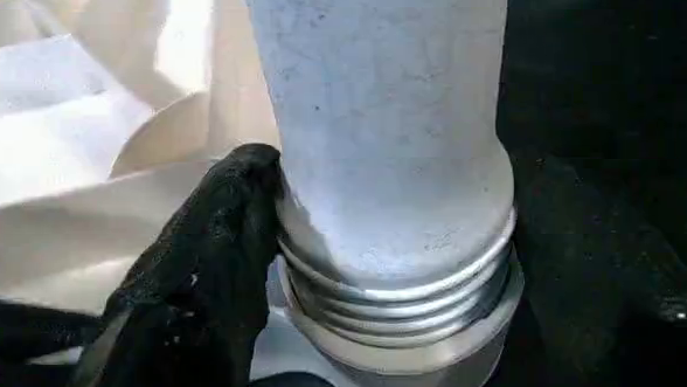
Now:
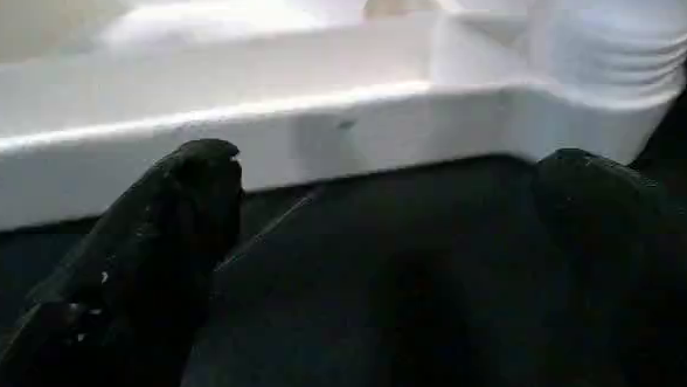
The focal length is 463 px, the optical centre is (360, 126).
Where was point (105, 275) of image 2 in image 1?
on the gripper
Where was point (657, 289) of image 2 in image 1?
on the gripper
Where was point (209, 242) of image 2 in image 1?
on the gripper
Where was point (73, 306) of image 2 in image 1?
on the gripper
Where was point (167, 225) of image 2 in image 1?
on the gripper
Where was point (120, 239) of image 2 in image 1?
on the gripper
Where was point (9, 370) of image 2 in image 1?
on the gripper
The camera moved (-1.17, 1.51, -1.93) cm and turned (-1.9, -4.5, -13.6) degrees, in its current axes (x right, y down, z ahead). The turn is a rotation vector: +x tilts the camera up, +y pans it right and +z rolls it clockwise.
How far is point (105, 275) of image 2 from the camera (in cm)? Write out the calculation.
In image 1: it moves with the camera, so can't triangulate
Estimated depth ≈ 6.1 cm
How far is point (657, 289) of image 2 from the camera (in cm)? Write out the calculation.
In image 1: it moves with the camera, so can't triangulate
Estimated depth ≈ 6.3 cm
